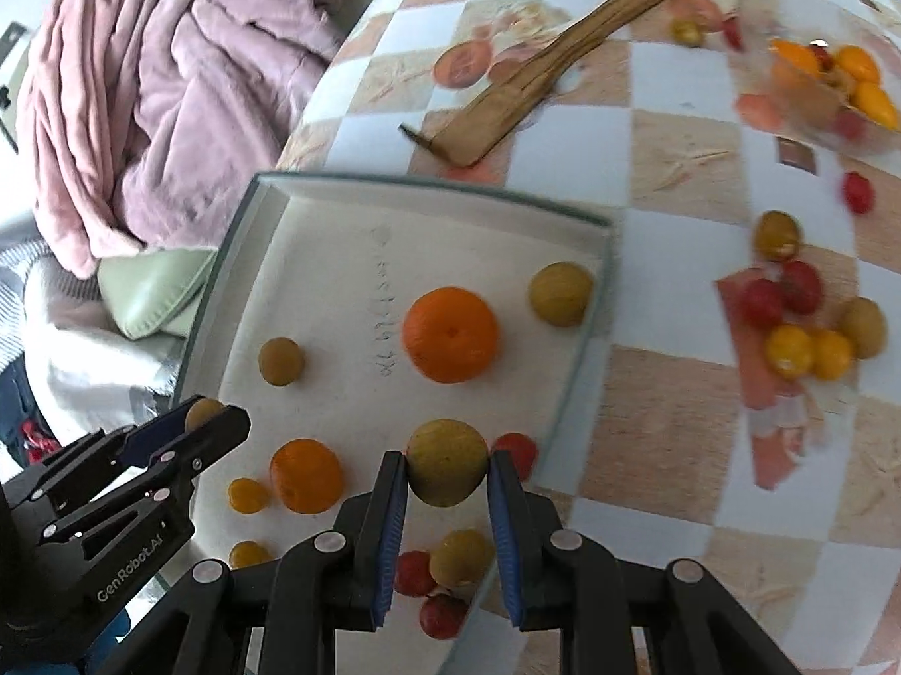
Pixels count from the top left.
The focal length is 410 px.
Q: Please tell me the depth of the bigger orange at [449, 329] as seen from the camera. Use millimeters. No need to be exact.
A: 157 mm
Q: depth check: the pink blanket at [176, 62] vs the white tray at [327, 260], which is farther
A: The pink blanket
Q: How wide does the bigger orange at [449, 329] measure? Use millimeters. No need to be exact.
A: 37 mm
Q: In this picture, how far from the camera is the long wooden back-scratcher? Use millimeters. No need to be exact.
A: 197 mm
